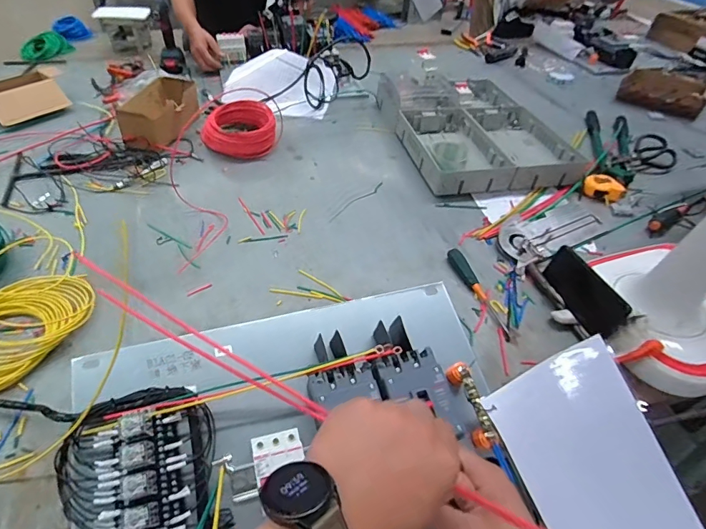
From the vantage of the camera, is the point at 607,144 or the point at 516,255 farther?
the point at 607,144

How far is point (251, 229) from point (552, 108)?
0.982 meters

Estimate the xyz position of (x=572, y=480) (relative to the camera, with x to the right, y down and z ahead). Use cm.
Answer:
(30.8, 30.7, 62.5)

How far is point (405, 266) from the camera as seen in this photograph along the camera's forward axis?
2.589 feet

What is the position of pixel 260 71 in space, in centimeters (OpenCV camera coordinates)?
(-25.7, -53.4, 114.3)

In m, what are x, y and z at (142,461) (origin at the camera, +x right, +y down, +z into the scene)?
(-0.218, 0.204, 0.418)

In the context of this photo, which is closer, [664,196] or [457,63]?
[664,196]

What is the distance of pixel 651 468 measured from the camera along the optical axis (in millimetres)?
595

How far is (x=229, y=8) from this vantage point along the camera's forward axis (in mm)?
1679

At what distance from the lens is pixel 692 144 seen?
1202mm

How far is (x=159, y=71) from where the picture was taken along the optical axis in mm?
1165

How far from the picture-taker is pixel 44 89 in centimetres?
105.7

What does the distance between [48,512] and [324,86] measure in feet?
3.679

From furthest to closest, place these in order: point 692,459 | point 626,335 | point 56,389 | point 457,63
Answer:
1. point 457,63
2. point 692,459
3. point 626,335
4. point 56,389

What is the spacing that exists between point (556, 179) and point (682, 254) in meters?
0.358

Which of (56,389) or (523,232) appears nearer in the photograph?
(56,389)

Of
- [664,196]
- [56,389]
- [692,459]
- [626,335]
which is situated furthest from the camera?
[692,459]

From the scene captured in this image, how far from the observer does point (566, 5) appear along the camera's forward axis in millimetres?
1699

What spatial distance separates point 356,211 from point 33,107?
91.1 centimetres

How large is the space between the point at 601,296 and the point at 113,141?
3.538 ft

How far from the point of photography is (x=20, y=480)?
0.457m

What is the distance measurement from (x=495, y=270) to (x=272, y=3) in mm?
1155

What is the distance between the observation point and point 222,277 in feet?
2.368
